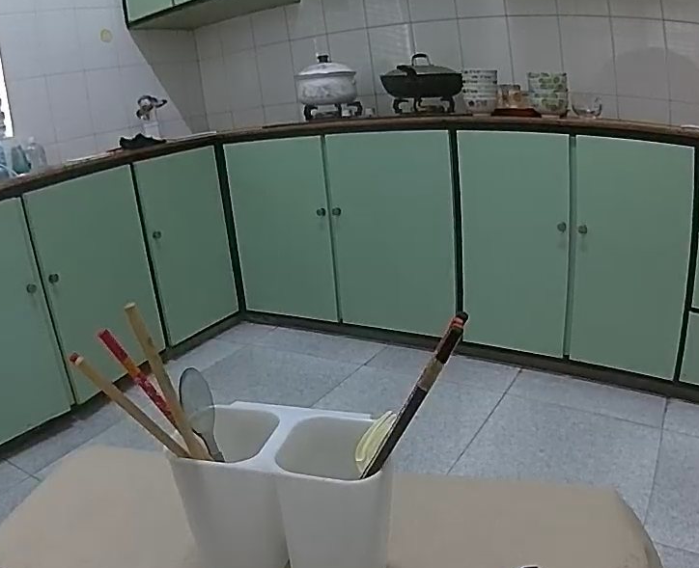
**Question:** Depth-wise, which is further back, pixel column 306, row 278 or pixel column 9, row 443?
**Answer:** Pixel column 306, row 278.

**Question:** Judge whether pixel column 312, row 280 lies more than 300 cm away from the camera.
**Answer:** No.

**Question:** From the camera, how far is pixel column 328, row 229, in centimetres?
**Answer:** 210 cm.

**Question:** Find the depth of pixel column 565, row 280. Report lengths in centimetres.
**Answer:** 170 cm.

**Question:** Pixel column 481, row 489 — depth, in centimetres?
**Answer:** 50 cm.

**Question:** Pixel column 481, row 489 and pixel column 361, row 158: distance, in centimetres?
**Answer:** 156 cm.

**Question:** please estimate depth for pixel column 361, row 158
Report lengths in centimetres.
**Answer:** 194 cm.

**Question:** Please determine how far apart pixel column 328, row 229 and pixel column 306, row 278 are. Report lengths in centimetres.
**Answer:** 22 cm.

